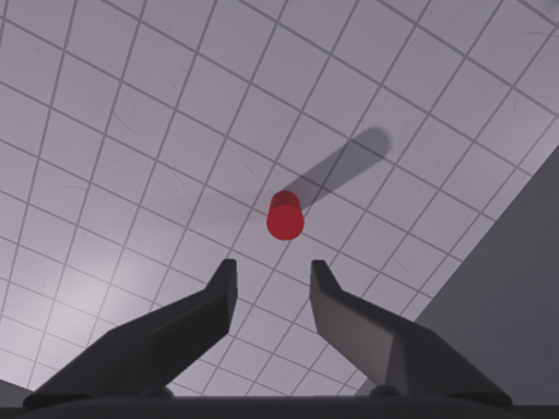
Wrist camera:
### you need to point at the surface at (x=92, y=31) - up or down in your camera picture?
up

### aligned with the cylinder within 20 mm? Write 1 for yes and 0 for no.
1

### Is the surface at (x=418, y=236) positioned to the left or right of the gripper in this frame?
right

